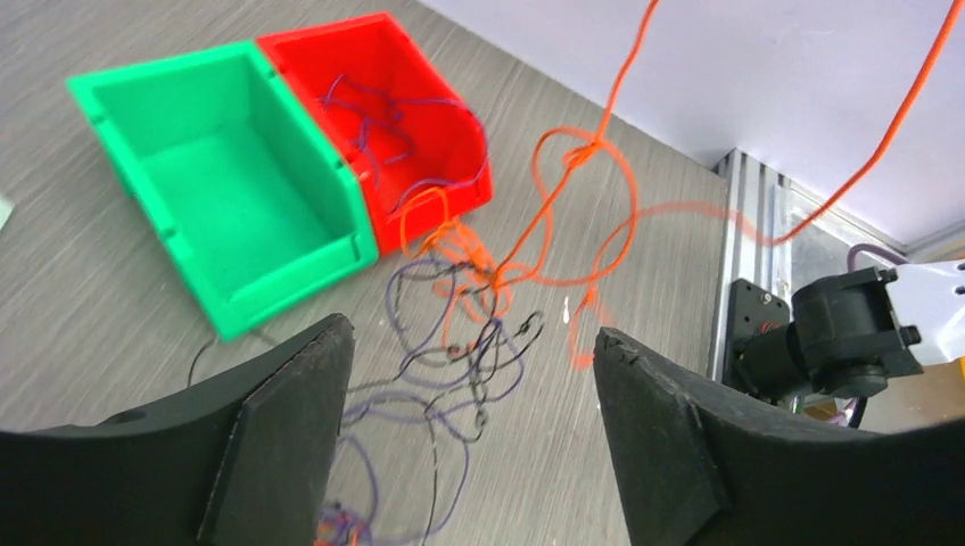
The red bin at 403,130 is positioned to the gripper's left.
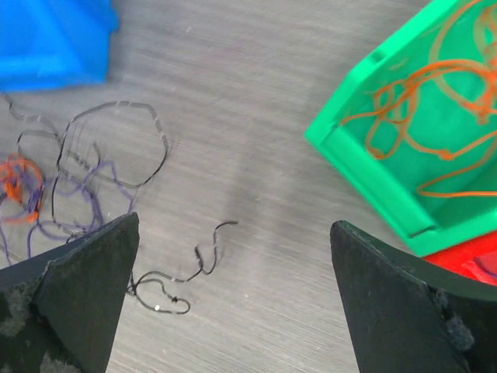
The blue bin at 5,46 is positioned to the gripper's left.
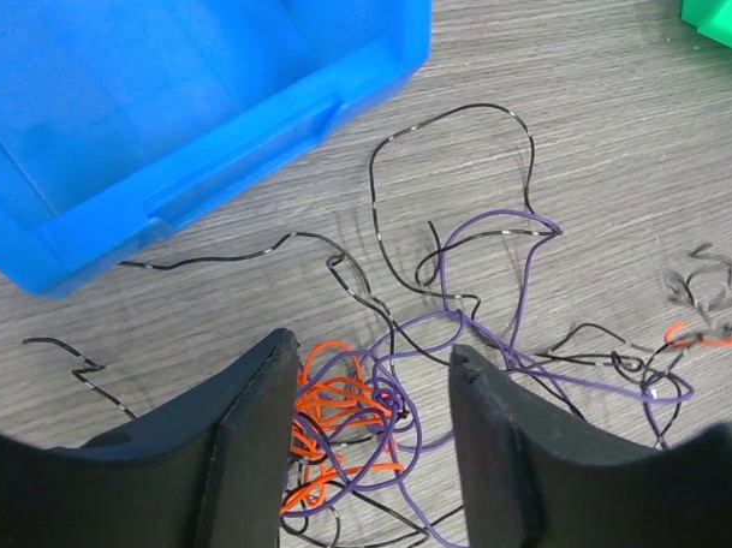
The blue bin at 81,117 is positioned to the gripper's left.
